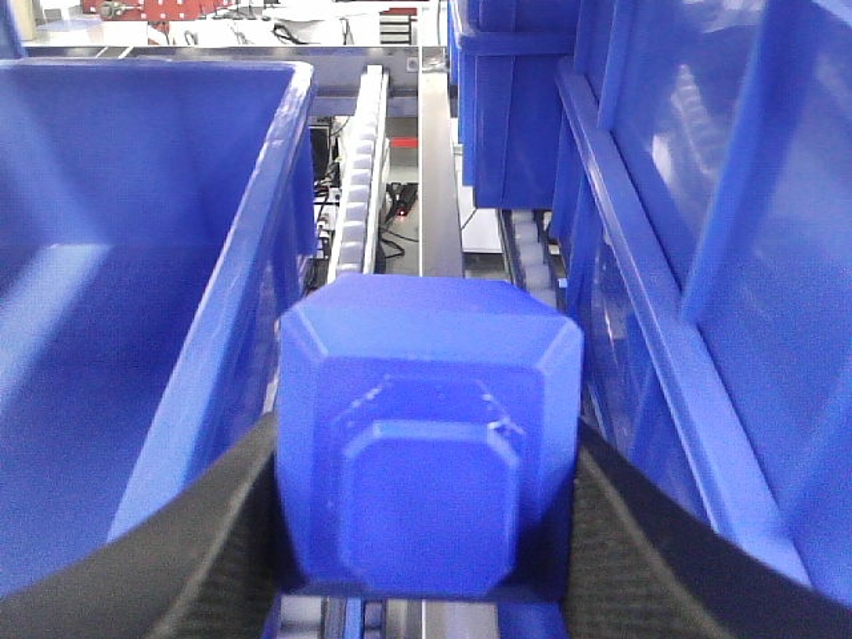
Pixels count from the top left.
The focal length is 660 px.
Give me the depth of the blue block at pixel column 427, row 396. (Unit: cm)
The depth is 8.9 centimeters.
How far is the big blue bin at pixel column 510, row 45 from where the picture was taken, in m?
I'd say 0.549 meters.
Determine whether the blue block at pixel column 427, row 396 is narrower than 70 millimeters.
Yep.
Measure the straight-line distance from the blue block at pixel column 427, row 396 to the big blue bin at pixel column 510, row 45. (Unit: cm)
approx 51.5 centimeters
